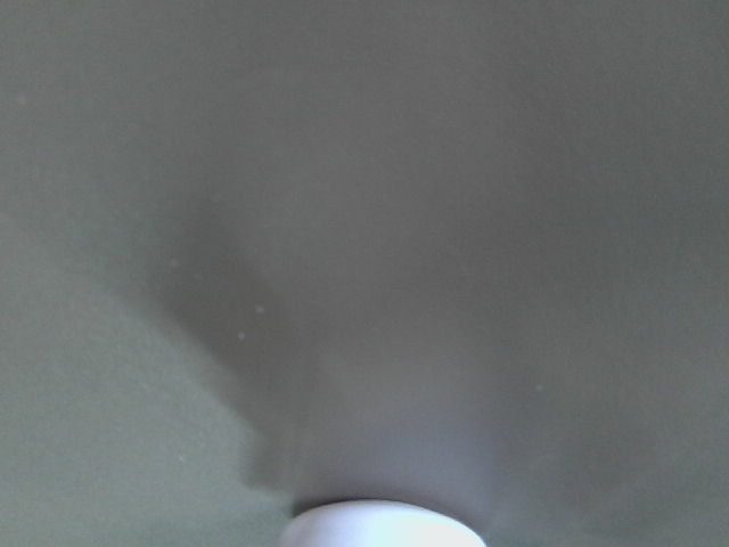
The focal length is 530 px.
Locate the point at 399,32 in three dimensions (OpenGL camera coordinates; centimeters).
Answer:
(0.3, 2.5, -5.3)

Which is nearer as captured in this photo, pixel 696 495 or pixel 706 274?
pixel 706 274

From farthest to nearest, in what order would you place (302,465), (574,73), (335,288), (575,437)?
(302,465) > (575,437) > (335,288) > (574,73)

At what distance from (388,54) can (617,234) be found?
0.037 metres

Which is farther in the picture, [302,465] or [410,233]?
[302,465]

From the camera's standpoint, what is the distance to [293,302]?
8.4 cm

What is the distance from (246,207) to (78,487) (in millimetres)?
122

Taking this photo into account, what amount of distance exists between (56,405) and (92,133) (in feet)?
0.248

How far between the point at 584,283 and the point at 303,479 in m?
0.087

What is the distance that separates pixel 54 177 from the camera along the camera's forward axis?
2.77 inches

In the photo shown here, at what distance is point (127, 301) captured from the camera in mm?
87

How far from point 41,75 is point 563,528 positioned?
147 millimetres

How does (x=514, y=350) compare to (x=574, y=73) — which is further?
(x=514, y=350)

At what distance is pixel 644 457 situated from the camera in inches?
4.24

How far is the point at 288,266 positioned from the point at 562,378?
51 millimetres

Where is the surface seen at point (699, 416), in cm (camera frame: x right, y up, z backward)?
(6.1, -2.5, -9.6)

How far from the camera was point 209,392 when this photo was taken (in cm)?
10.5

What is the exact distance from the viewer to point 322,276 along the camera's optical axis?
0.079 meters

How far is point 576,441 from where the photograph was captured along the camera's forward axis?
0.347ft

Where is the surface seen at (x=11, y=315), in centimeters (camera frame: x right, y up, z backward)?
(-6.2, -0.7, -9.3)

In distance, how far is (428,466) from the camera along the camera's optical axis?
0.392 feet

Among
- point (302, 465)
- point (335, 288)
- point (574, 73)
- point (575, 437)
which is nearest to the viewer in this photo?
point (574, 73)

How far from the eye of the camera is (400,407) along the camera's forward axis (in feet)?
0.336
